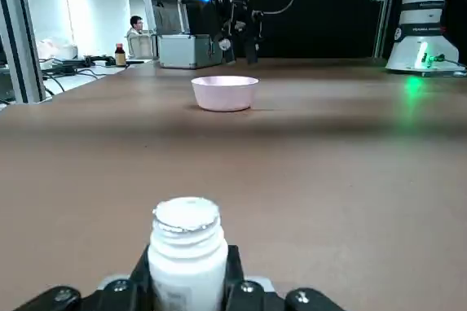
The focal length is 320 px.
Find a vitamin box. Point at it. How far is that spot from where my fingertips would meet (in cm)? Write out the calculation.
Where the fingertips would meet: at (193, 260), depth ≈ 15.6 cm
Vitamin box: at (189, 287), depth ≈ 11.7 cm
Forward = object depth - fingertip depth = 11.7 - 15.6 = -3.9 cm
Right of the fingertips ≈ 0.1 cm
Down from the fingertips ≈ -0.3 cm
Total distance = sqrt(forward^2 + right^2 + down^2) = sqrt((-3.9)^2 + 0.1^2 + (-0.3)^2) = 3.9 cm
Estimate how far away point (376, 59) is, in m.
1.529
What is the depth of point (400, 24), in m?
1.006
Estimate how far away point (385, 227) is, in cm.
21.9
